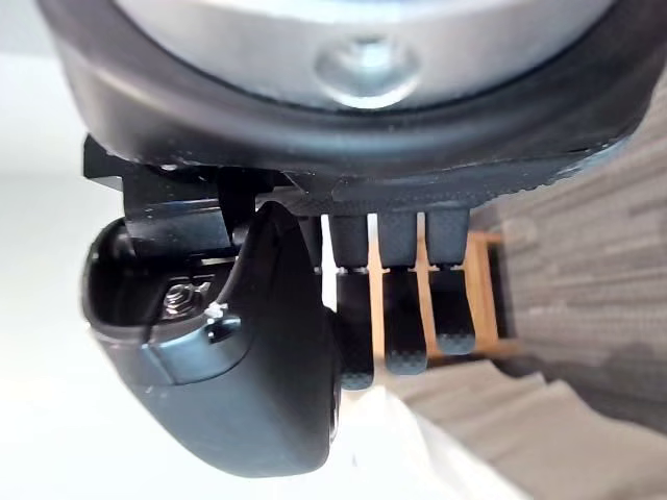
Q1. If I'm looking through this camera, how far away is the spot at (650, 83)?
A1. 2.1 in.

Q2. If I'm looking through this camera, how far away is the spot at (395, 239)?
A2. 5.4 in.

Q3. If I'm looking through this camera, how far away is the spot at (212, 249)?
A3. 2.5 in.

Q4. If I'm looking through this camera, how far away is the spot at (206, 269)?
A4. 2.4 in.

